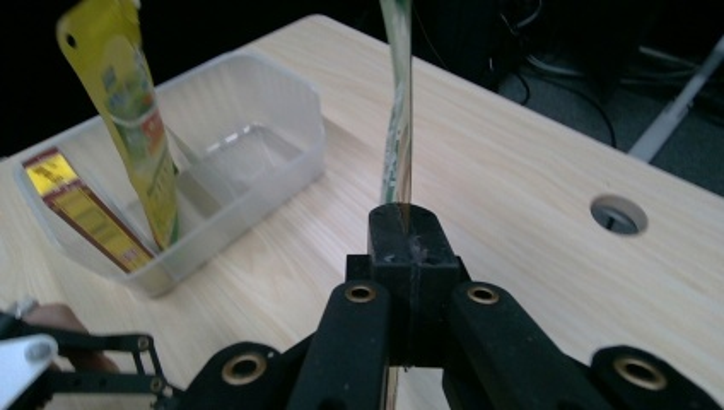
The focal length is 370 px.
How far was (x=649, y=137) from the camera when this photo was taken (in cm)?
132.0

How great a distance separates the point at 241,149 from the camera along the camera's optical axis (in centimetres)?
43.0

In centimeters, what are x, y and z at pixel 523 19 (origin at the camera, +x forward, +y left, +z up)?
(145.5, -63.7, 73.2)

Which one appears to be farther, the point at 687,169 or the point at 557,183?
the point at 687,169

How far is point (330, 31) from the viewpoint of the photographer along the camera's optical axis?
59.7 centimetres

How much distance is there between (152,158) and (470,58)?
1.370 meters

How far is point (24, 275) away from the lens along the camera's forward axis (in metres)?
0.343

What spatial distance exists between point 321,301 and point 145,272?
13.8 centimetres

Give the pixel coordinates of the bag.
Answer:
(393,128)

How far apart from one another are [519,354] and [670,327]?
318 millimetres

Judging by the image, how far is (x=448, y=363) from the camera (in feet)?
0.251

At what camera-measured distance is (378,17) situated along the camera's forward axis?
1418 millimetres

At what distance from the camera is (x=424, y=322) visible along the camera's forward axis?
78 millimetres

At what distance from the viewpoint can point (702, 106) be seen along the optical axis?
4.633 ft

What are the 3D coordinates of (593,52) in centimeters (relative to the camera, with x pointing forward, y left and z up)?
(147.0, -92.4, 61.2)

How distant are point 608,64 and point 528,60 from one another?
0.351 m

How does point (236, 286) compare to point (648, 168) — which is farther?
point (648, 168)

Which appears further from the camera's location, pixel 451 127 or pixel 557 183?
pixel 451 127
